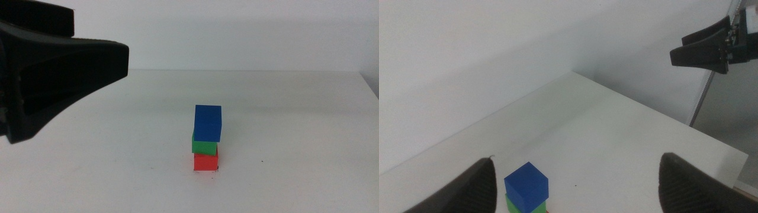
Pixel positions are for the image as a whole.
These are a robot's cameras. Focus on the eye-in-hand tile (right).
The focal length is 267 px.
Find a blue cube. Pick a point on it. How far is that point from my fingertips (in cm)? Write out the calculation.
Where the fingertips would meet: pixel (579, 172), depth ≈ 11.9 cm
Blue cube: pixel (527, 184), depth ≈ 42.1 cm
Ahead = object depth - fingertip depth = 42.1 - 11.9 = 30.2 cm
Right of the fingertips ≈ -7.3 cm
Down from the fingertips ≈ 9.3 cm
Total distance = sqrt(ahead^2 + right^2 + down^2) = sqrt(30.2^2 + (-7.3)^2 + 9.3^2) = 32.4 cm
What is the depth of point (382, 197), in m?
0.571
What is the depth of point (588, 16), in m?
0.908
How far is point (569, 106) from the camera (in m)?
0.808
